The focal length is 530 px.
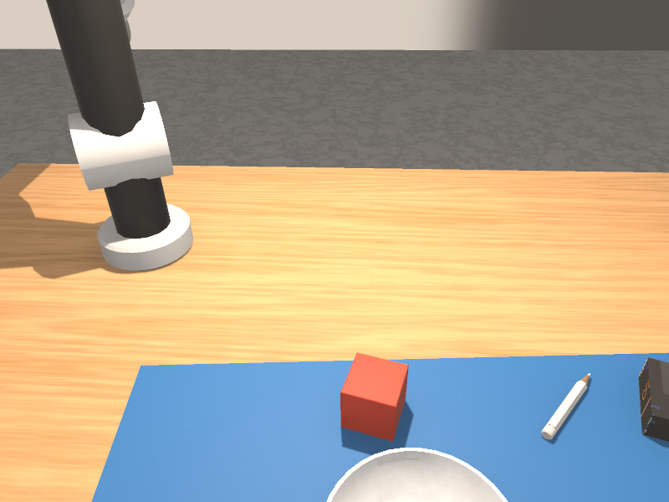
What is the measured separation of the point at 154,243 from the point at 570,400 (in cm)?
48.5

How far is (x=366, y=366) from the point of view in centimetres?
46.9

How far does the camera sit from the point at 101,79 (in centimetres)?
54.1

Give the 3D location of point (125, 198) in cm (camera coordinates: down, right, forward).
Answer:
(-6.1, -24.4, 62.5)

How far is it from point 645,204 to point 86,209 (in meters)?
0.814

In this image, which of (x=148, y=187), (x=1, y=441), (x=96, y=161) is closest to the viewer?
(x=1, y=441)

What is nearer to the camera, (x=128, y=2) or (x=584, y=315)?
(x=584, y=315)

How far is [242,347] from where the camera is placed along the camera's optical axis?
21.83 inches

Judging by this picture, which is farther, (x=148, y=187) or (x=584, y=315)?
(x=148, y=187)

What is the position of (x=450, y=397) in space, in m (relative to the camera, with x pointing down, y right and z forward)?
(0.137, 0.108, 0.498)

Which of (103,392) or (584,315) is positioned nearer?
(103,392)

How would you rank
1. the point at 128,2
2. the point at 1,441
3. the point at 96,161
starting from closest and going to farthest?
the point at 1,441, the point at 96,161, the point at 128,2

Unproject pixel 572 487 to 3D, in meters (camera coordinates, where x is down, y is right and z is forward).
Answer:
(0.188, 0.190, 0.425)

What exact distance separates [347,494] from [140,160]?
16.17 inches

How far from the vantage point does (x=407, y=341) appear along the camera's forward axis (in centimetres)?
55.8

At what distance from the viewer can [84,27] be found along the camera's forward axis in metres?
0.510

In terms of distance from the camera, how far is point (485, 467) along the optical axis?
0.441 metres

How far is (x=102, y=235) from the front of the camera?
0.665m

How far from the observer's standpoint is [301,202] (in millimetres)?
791

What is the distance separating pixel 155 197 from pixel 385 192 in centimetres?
34.0

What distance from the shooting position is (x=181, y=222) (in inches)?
27.05

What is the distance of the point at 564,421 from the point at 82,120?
22.30 inches

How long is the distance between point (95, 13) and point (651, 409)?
61.5cm
